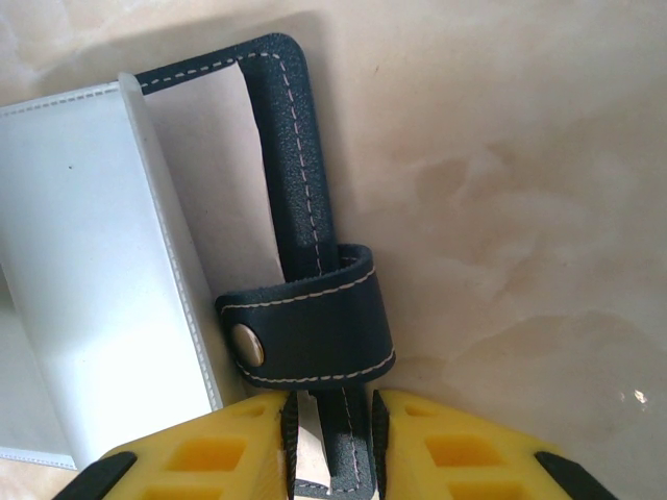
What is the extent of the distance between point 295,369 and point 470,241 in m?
0.04

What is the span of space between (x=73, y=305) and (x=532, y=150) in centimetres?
9.6

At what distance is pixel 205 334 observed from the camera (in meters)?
0.08

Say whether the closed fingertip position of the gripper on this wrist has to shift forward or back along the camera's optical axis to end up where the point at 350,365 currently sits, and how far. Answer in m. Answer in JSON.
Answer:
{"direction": "back", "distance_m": 0.019}

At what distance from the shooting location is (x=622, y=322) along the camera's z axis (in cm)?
7.2

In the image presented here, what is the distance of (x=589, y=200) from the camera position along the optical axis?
6.9 centimetres

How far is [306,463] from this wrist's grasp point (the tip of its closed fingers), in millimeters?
16

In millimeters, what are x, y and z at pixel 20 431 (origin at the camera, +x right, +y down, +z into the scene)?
(-93, 52, 120)

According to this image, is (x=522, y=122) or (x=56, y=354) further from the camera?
(x=56, y=354)

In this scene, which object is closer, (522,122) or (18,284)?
(522,122)

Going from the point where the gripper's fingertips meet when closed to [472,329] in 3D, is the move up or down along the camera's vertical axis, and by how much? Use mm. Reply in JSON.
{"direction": "up", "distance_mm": 20}

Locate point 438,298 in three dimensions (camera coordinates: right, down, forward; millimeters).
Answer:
(21, 9, 82)

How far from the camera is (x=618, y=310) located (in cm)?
7.2

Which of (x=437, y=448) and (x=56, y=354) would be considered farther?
(x=56, y=354)

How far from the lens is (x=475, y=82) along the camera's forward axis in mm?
71

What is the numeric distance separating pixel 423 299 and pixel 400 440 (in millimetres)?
27

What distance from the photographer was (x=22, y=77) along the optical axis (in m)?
0.11

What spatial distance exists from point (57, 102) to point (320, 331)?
2.50 inches

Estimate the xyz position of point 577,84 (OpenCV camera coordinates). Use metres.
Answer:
(0.040, -0.027, 0.066)

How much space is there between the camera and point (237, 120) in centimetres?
7.9

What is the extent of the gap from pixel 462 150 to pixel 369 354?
4.1 cm

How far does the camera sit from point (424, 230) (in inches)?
3.15

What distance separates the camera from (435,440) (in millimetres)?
69

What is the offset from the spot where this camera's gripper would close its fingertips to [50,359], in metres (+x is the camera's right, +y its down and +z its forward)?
(-0.067, -0.011, 0.002)
